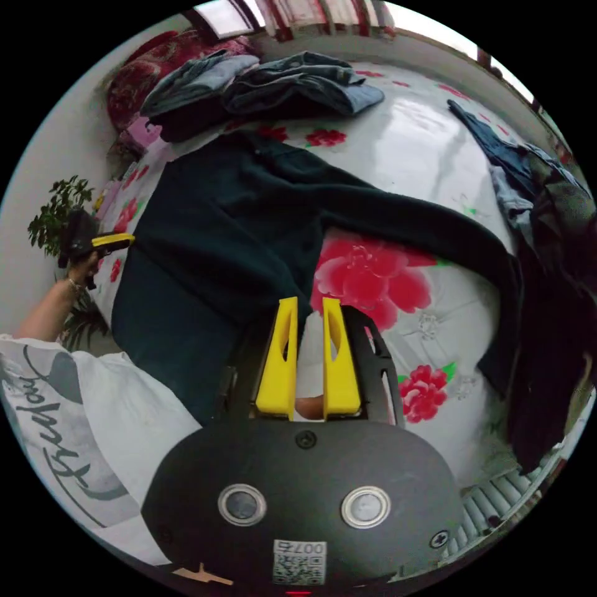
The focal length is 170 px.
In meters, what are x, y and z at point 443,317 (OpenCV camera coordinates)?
(0.230, 0.020, 0.225)

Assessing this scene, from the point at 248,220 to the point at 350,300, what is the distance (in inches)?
9.32

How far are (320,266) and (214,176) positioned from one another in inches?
14.87

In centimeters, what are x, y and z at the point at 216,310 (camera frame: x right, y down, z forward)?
(-15.3, 0.9, 29.7)

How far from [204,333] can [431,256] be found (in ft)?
1.410

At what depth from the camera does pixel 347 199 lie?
0.255 metres

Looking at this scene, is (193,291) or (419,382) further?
(193,291)

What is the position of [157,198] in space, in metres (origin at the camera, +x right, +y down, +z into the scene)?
(-0.458, -0.343, 0.386)

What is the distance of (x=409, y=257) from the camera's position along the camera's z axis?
0.813 feet

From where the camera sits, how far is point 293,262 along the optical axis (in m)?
0.271

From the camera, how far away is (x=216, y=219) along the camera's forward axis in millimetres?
313

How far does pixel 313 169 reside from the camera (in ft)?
0.944

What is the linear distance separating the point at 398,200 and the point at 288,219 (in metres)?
0.192

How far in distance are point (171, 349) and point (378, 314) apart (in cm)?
40.7

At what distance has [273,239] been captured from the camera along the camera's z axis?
0.289m

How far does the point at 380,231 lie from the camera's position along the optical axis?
0.255 meters

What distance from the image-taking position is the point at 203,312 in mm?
305

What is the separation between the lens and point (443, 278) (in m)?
0.231

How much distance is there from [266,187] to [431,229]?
1.035ft

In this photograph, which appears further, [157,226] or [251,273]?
[157,226]

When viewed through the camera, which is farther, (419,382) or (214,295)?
(214,295)
